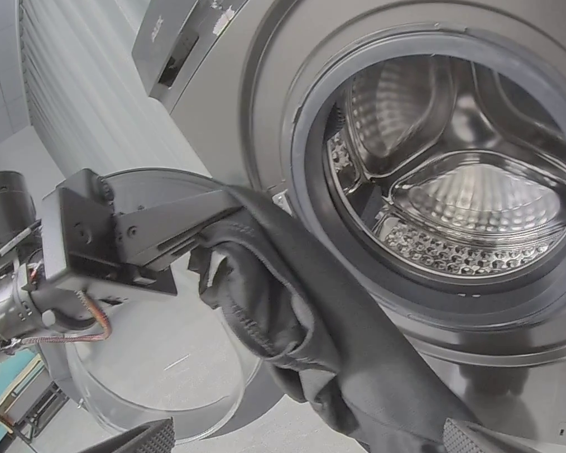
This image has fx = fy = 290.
Input: So how far away from us is the point at (214, 198) in this picture? Give it in centimetres.
Output: 16.2 cm
Input: So how far away from us is the point at (76, 49) in this picture? Give it in centimetres.
Output: 147.9 cm
Input: How far is the point at (96, 245) from where the picture was taken? Give it in centimetres.
Output: 14.2 cm
Input: Give me the depth of the point at (489, 265). Give it in centimetres.
Output: 46.9 cm
Input: From the viewpoint of this shot, is the point at (248, 162) under 90 cm away? Answer yes or no.
Output: yes
